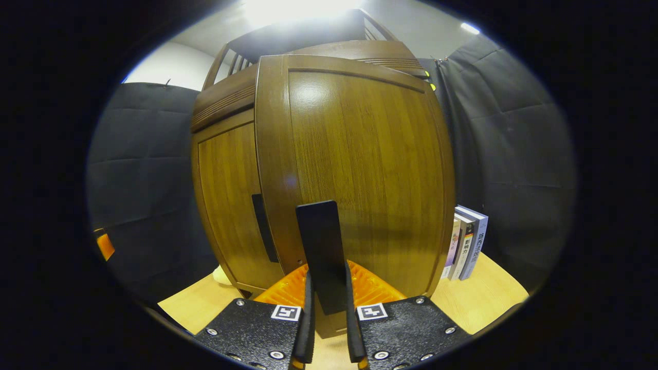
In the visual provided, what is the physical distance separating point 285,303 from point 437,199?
8.16 inches

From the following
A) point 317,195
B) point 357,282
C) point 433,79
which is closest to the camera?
point 357,282

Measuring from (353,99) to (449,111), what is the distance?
0.919 m

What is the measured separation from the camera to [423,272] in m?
0.190

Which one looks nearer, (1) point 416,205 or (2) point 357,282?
(2) point 357,282

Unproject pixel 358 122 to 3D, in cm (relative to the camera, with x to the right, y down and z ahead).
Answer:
(2.9, -7.8, 15.5)

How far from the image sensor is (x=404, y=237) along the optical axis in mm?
177

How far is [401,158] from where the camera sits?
0.167m

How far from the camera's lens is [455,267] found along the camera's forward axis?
0.220 meters

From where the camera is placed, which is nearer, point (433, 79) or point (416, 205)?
point (416, 205)

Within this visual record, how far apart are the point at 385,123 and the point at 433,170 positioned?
89mm

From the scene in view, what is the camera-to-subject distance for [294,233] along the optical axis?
0.443 feet

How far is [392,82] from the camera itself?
0.158m

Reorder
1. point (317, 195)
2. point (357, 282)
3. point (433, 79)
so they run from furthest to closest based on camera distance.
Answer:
point (433, 79), point (317, 195), point (357, 282)

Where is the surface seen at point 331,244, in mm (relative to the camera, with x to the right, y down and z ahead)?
(1, 50, 125)

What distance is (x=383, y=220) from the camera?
0.556 feet

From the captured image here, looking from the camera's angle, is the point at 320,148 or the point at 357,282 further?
the point at 320,148

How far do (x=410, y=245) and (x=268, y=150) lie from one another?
20.0 cm

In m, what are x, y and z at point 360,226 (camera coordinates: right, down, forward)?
(0.031, 0.044, 0.164)

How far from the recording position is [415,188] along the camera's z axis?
17.4 cm

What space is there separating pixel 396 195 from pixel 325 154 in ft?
0.297

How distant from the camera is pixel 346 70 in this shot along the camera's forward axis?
0.147 metres

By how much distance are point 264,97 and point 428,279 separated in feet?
1.146
